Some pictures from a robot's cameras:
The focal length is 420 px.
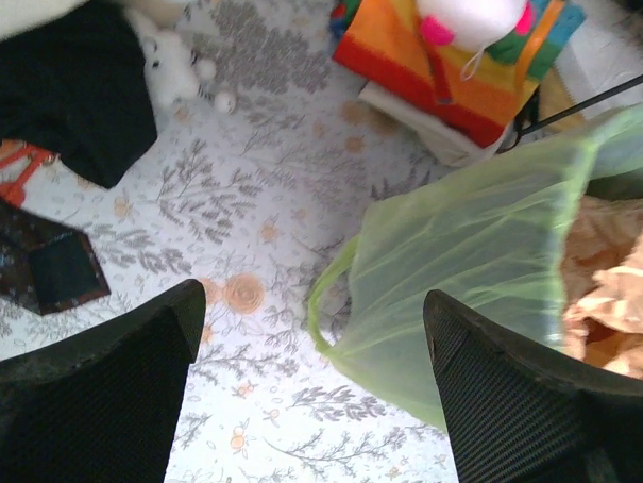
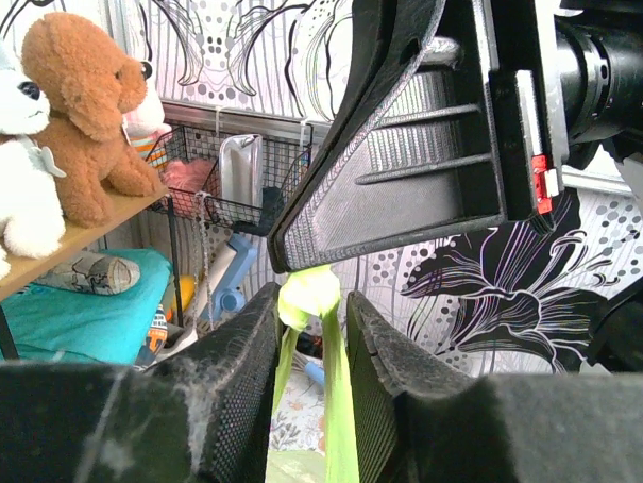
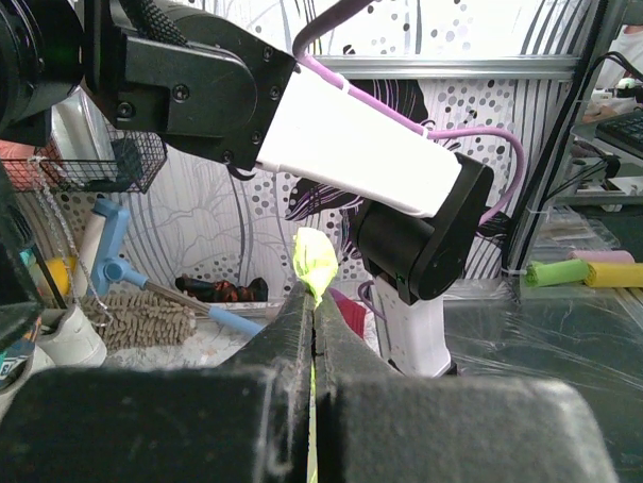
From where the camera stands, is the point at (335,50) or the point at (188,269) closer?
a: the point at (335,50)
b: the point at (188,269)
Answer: a: the point at (335,50)
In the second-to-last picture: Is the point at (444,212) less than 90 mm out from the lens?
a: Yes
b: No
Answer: b: No
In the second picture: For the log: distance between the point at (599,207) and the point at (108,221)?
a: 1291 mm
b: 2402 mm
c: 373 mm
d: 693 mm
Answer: d: 693 mm
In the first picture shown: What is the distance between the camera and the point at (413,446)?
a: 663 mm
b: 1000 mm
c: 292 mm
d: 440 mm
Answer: d: 440 mm
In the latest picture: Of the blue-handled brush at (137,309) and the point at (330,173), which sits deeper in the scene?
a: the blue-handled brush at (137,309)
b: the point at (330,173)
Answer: a: the blue-handled brush at (137,309)
